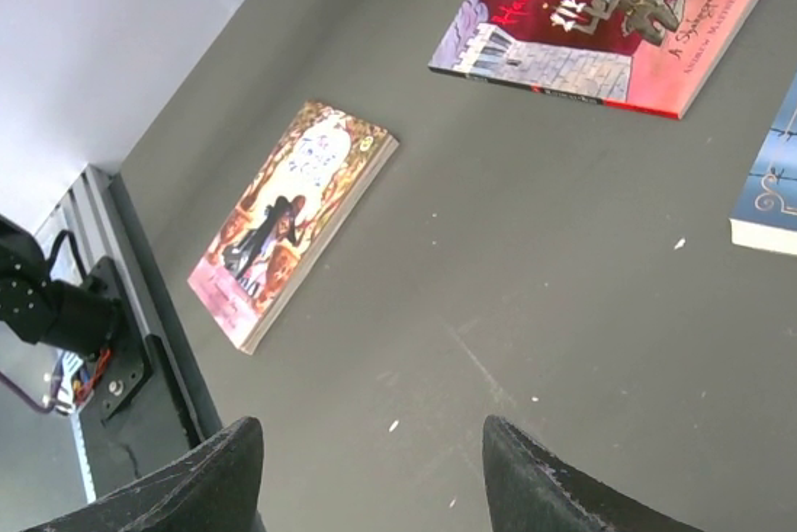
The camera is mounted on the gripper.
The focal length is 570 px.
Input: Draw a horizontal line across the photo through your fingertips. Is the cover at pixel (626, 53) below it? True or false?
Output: False.
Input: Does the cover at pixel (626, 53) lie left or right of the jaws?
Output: Right.
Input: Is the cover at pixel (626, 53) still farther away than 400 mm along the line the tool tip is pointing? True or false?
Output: False.
